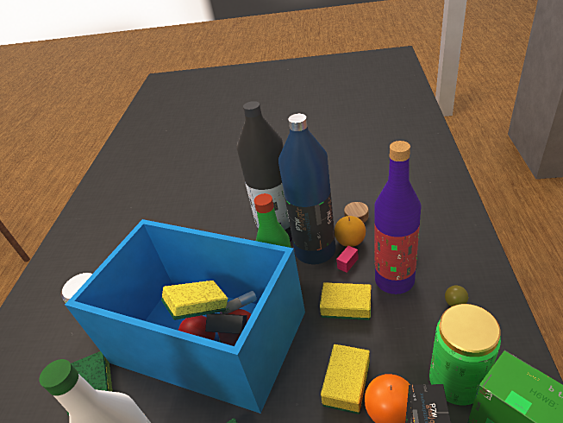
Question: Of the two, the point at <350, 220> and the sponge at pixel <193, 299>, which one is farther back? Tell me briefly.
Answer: The point at <350, 220> lies farther out.

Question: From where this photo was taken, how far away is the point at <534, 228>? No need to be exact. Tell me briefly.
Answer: Its depth is about 1910 mm.

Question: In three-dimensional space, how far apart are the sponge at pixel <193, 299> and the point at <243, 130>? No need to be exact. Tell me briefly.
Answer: Close to 318 mm.

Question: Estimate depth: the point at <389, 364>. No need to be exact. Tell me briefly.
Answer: Close to 712 mm.

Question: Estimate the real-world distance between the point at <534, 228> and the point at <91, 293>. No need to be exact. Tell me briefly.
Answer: It comes to 1860 mm.

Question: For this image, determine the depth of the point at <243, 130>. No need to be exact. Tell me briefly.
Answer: Roughly 818 mm from the viewpoint.

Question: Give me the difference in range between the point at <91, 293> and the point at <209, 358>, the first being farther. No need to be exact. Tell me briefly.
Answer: 105 mm, approximately.

